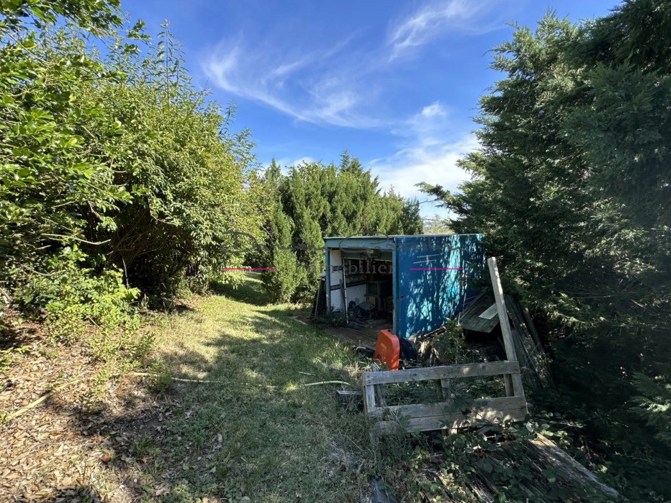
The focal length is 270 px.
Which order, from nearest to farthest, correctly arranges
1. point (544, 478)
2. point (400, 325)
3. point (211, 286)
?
point (544, 478) → point (400, 325) → point (211, 286)

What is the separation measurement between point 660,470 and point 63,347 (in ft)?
20.7

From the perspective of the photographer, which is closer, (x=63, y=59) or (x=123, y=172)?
(x=63, y=59)

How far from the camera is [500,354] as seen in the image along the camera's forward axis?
4.60 m

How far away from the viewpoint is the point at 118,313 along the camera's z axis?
3.87m

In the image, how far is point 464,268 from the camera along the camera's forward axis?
6.54m

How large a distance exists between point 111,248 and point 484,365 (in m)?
6.02

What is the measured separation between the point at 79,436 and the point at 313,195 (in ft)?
33.8

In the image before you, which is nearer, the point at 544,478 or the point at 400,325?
the point at 544,478

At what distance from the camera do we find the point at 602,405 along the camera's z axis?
2897 millimetres

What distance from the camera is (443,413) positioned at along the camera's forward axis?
99.4 inches

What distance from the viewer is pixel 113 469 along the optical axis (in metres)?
2.14

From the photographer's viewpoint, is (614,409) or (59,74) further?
(614,409)

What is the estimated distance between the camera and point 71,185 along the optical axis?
215 centimetres

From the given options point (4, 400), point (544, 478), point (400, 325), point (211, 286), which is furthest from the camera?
point (211, 286)

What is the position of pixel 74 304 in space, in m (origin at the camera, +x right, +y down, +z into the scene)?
(-3.19, 0.64, 3.34)

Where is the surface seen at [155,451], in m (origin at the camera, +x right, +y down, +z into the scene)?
(-1.55, 1.72, 2.34)

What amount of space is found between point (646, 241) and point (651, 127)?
1.17m

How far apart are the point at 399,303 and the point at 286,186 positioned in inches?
331

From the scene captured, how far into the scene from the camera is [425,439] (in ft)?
8.12

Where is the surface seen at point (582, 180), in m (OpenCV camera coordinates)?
(3.04, -0.88, 3.24)

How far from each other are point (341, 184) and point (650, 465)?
1202cm

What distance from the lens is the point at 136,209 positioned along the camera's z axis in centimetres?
435
